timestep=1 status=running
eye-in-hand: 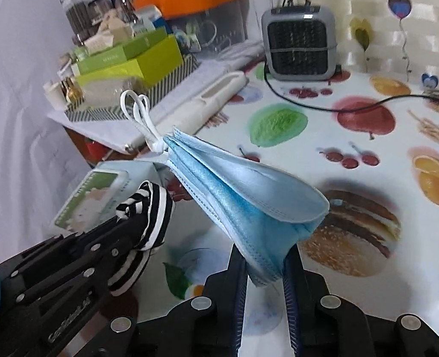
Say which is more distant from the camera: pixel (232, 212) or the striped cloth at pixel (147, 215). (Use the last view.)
The striped cloth at pixel (147, 215).
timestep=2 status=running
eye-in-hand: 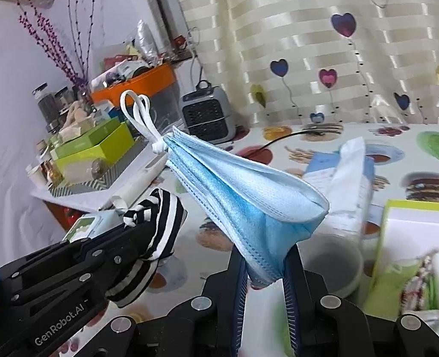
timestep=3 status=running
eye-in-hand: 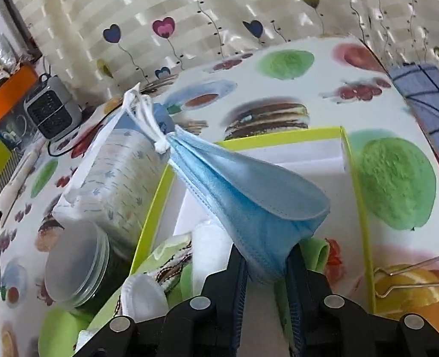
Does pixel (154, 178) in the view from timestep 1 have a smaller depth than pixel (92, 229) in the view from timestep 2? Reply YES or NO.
YES.
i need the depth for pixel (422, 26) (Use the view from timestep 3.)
0.394m.
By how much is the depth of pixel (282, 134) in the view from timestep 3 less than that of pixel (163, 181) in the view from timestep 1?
0.099m.
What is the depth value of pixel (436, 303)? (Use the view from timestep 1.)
0.133m.
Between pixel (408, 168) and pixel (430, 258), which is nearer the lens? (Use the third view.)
Pixel (430, 258).
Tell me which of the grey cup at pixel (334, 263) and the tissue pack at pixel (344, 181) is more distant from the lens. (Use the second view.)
The tissue pack.
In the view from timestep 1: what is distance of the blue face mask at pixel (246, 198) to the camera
0.103m.
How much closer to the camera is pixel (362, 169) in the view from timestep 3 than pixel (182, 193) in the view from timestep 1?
0.113m.
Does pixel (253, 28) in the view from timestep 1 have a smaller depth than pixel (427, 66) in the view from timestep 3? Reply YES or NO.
NO.
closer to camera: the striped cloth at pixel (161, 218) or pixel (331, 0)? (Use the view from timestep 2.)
The striped cloth at pixel (161, 218).
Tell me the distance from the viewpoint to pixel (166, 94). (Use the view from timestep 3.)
0.422m.
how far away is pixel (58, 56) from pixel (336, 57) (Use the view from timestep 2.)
1.027m.
